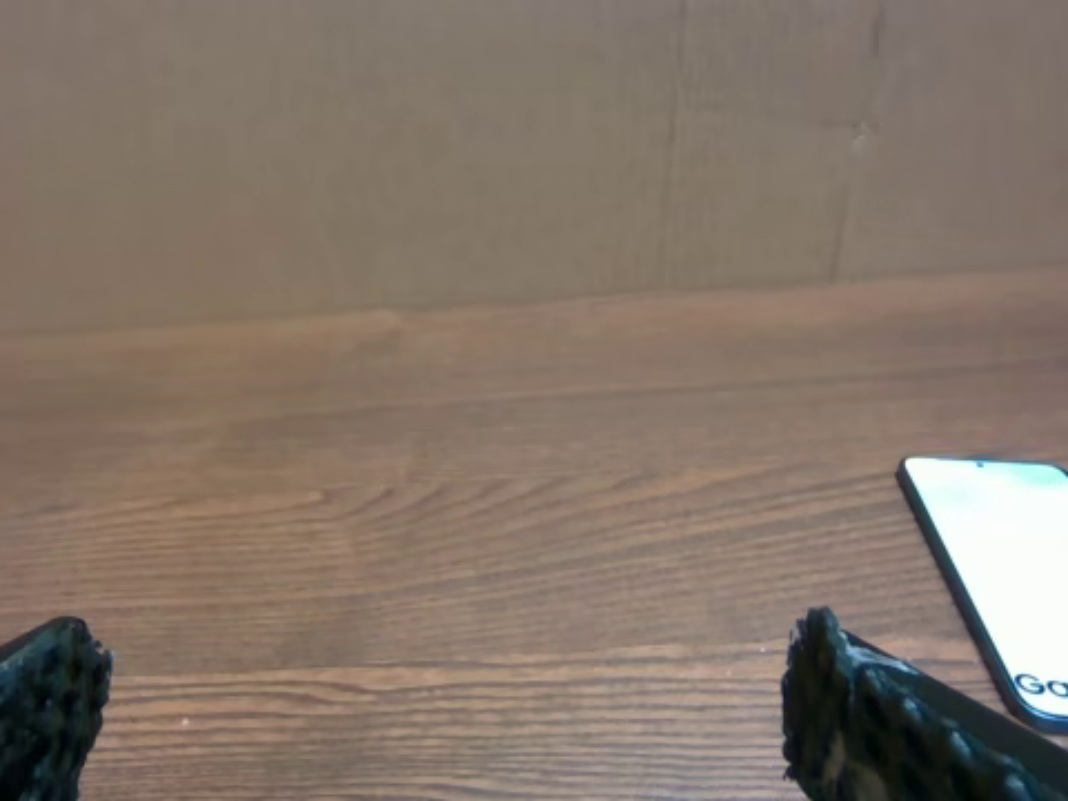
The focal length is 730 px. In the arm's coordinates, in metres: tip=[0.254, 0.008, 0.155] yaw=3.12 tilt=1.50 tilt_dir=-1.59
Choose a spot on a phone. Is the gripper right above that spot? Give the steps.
Phone: pixel (1057, 592)
Going straight down, the gripper lands: below the image
Gap right in the image ≈ 0.235 m
Gap up in the image ≈ 0.145 m
Image right, in the arm's axes = (cos(yaw), sin(yaw)) = (cos(3.12), sin(3.12)) = (-1.000, 0.022)
Image up, in the arm's axes = (-sin(yaw), cos(yaw)) = (-0.022, -1.000)
Move = gap right * image right + gap up * image up = 0.235 * (-1.000, 0.022) + 0.145 * (-0.022, -1.000) = (-0.238, -0.140) m
Target = tip + move = (0.254, 0.008) + (-0.238, -0.140) = (0.016, -0.132) m
Distance to move = sqrt((-0.238)^2 + (-0.140)^2) = 0.276 m
Lined up (within 0.02 m)? 0.276 >= 0.02, so no
